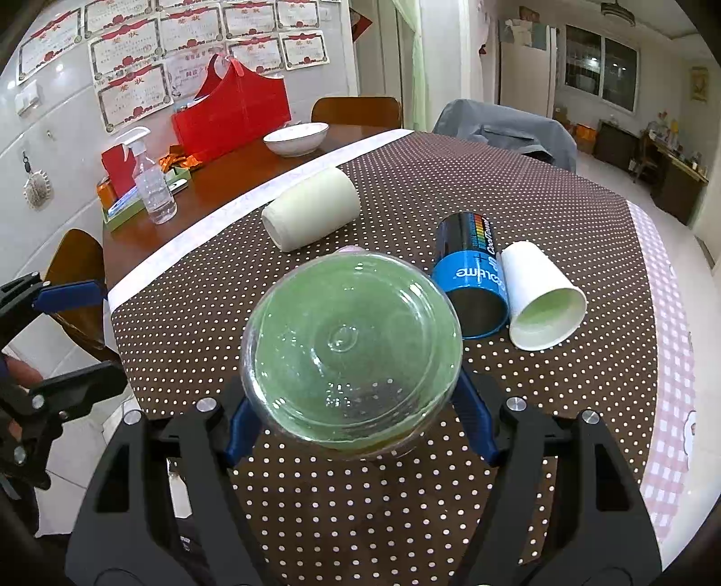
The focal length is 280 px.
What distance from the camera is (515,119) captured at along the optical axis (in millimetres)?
697

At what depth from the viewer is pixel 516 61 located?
2.155 m

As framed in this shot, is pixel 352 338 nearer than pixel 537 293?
Yes

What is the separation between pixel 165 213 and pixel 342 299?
1.828 feet

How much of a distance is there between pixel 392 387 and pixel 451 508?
13.8 cm

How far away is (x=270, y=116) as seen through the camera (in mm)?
834

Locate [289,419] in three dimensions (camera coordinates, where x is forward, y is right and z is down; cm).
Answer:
(7.0, -2.0, 4.0)

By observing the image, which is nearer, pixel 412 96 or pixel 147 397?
pixel 147 397

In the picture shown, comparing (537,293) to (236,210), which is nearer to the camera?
(537,293)

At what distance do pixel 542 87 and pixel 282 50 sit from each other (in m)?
3.062

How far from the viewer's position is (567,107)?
2.780m

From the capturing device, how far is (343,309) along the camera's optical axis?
8.5 cm

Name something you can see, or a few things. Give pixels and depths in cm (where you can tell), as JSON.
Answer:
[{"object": "blue can", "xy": [473, 275], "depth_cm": 19.1}, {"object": "clear cup", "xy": [352, 365]}, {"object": "cream cup", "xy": [311, 210], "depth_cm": 29.8}]

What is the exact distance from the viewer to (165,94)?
2.053 feet

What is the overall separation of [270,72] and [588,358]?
1.355 m

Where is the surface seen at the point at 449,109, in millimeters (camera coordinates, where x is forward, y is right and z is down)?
(802, 302, -582)

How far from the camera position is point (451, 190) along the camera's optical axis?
0.419 metres

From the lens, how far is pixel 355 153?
579 millimetres
